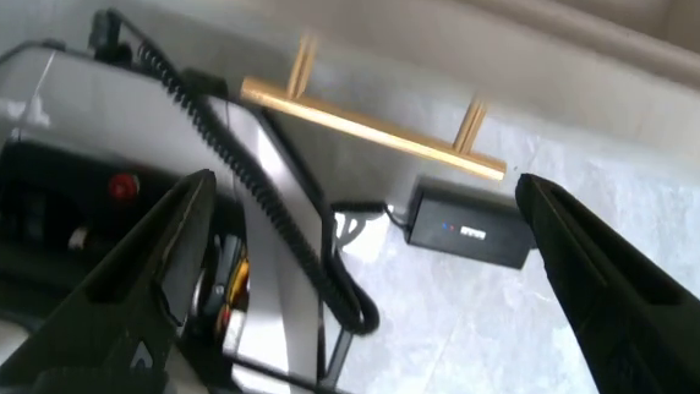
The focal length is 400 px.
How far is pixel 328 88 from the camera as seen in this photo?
645mm

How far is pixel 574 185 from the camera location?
0.707m

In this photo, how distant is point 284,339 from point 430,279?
1.093ft

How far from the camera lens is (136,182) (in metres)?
0.446

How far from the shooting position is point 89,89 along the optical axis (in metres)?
0.420

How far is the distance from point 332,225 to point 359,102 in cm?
25.9

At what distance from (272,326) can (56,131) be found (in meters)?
0.333

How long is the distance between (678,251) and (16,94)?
1.034 meters

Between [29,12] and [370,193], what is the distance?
632 mm

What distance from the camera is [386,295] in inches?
29.23

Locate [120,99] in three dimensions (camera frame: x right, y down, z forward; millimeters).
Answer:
(-246, -104, 419)

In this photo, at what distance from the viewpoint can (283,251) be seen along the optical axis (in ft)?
1.497

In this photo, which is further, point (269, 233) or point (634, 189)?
point (634, 189)

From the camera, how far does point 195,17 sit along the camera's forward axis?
639 mm

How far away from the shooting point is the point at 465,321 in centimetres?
75.2

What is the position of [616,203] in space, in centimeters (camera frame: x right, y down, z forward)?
(47.2, 1.2, 71.6)

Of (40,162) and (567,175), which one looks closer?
(40,162)

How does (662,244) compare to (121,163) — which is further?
(662,244)

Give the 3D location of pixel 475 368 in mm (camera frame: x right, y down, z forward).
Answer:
(242, 333, 779)

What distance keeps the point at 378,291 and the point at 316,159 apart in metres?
0.270

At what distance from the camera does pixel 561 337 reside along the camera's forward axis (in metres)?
0.756
